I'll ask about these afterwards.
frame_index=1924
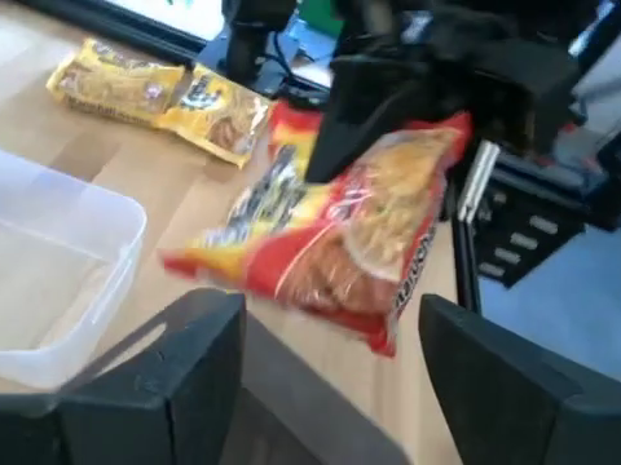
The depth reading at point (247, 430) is 33cm.
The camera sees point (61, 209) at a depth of 35cm.
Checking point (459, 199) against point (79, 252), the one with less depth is point (79, 252).
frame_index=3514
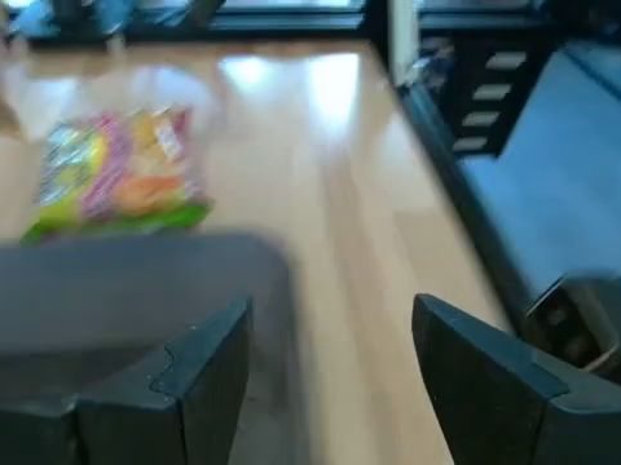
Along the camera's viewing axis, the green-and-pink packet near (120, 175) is 28cm out.
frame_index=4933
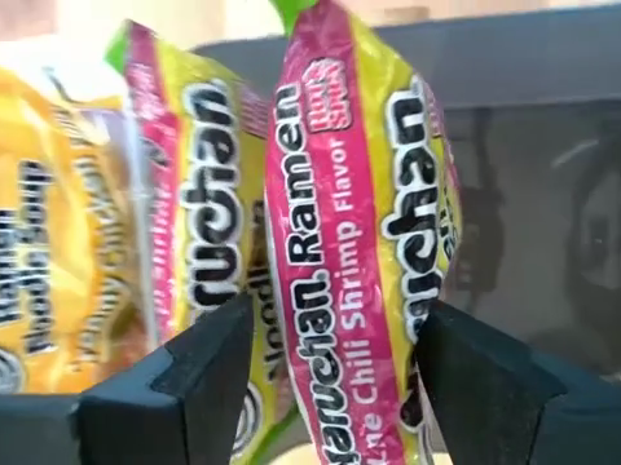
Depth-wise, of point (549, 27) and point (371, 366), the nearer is point (371, 366).
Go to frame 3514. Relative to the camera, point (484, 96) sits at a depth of 59cm.
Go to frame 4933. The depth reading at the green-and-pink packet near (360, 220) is 9cm.
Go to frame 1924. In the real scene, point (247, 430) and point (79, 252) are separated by 22cm, point to point.
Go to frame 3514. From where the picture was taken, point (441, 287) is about 28cm away.
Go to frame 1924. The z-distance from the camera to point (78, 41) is 57cm.
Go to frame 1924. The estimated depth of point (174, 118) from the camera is 49cm.
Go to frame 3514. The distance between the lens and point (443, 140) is 39cm.
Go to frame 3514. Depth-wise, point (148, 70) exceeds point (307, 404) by 23cm.
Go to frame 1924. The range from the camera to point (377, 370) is 39cm.
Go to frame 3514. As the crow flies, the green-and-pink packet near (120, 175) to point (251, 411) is 17cm.
